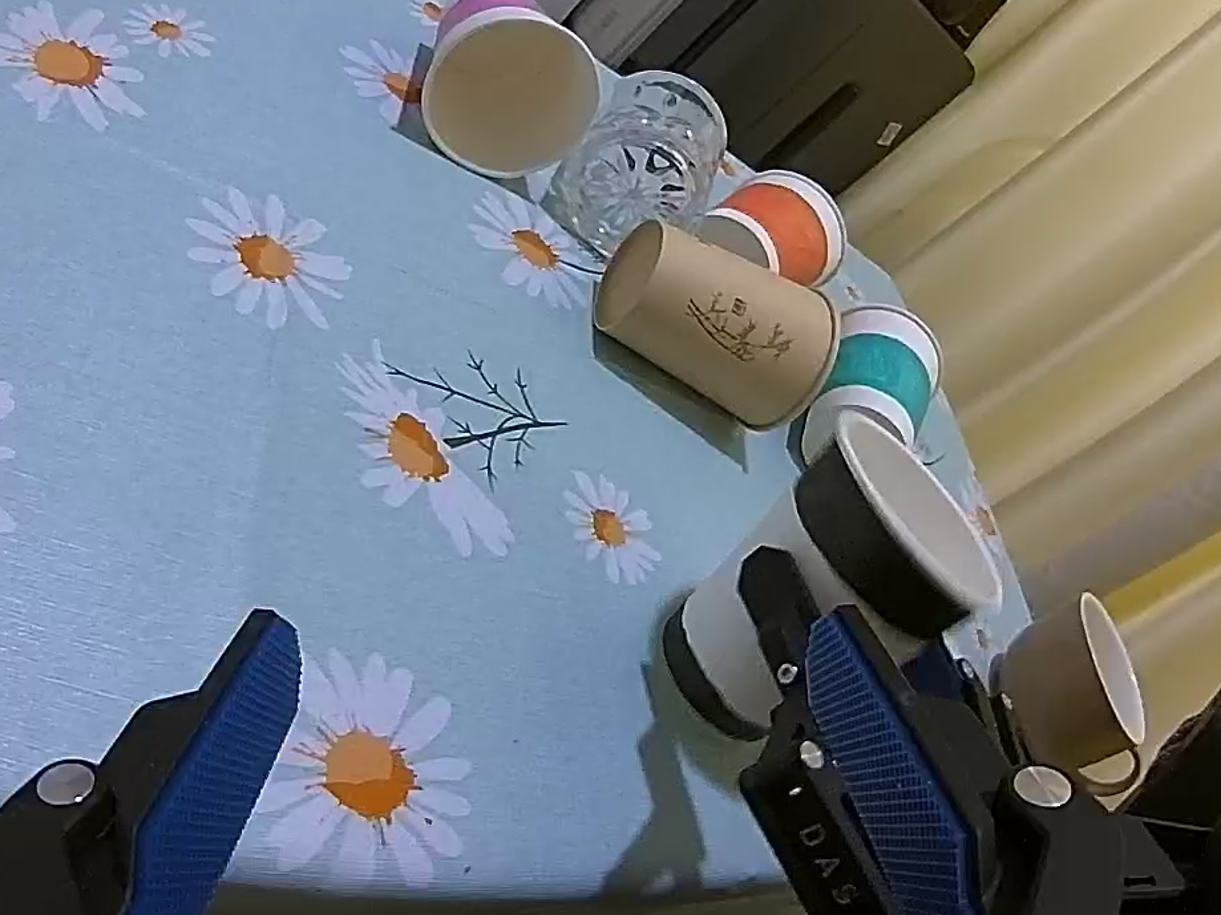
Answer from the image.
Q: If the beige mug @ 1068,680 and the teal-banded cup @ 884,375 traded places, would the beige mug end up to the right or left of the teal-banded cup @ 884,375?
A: left
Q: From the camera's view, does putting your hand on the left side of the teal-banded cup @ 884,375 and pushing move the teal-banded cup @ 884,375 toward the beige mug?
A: yes
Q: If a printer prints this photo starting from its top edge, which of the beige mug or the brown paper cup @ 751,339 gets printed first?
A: the brown paper cup
